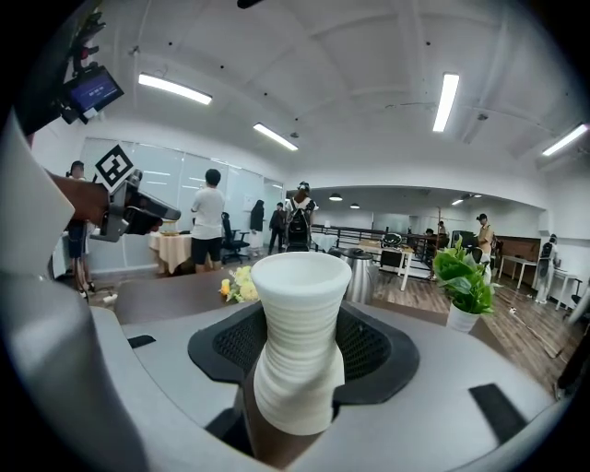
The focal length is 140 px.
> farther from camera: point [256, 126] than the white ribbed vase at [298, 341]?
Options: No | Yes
Yes
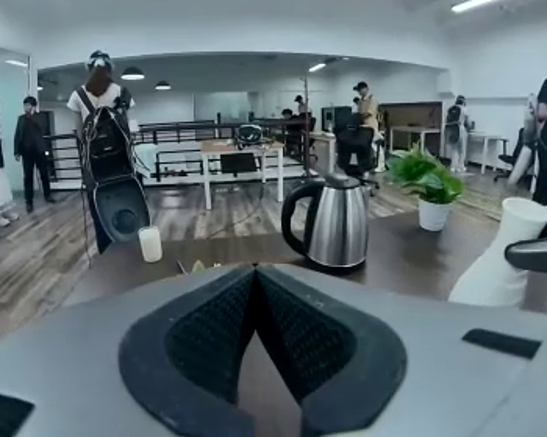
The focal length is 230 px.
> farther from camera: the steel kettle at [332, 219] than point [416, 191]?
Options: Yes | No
No
